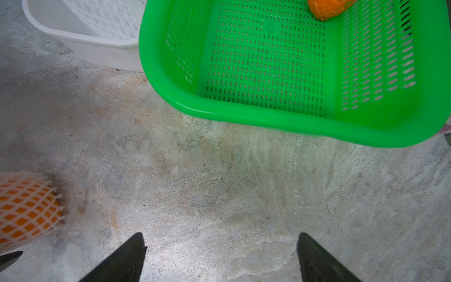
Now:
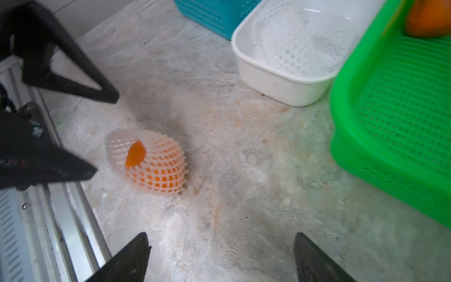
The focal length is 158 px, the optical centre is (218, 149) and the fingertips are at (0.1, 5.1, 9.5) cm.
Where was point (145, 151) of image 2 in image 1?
out of view
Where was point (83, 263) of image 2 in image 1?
out of view
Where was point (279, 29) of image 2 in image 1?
out of view
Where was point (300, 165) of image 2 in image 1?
[177, 131]
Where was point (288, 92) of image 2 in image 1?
[131, 59]
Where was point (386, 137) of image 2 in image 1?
[238, 83]
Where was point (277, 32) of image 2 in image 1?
out of view
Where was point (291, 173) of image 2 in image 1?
[171, 142]
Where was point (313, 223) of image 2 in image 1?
[201, 177]
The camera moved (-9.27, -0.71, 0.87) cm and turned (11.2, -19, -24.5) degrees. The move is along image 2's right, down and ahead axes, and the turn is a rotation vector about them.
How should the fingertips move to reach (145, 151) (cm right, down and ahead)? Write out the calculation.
Same point in image 1: out of view, so can't triangulate
Depth ≈ 18.3 cm
Right of the camera = (x - centre x) * depth / focal length = (145 - 218) * 18.3 / 158 = -8.5 cm
Down from the camera = (y - centre y) * depth / focal length = (151 - 149) * 18.3 / 158 = 0.2 cm
Offset = (right, down, depth) - fingertips = (-8.5, 0.2, 18.3) - (0.1, 5.1, 9.5) = (-8.6, -4.9, 8.8) cm
Between the fingers? no
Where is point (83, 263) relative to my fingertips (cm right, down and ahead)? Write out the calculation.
Same point in image 1: out of view, so can't triangulate
Depth ≈ 21.8 cm
Right of the camera ≈ -18.6 cm
Down from the camera ≈ 14.6 cm
Offset = (right, down, depth) - fingertips = (-18.6, 14.6, 21.8) - (0.1, 5.1, 9.5) = (-18.7, 9.5, 12.3) cm
Between the fingers? no
